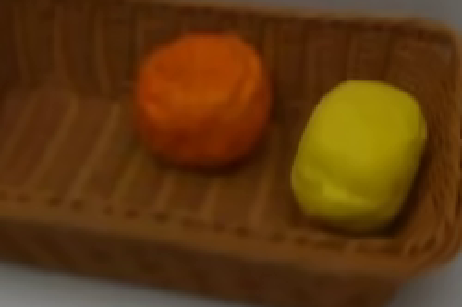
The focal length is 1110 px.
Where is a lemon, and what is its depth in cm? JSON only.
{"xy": [363, 141], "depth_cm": 52.8}
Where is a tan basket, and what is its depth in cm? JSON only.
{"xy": [2, 135], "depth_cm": 64.2}
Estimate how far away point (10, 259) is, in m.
0.570
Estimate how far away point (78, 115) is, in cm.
65.2
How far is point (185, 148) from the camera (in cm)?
57.9
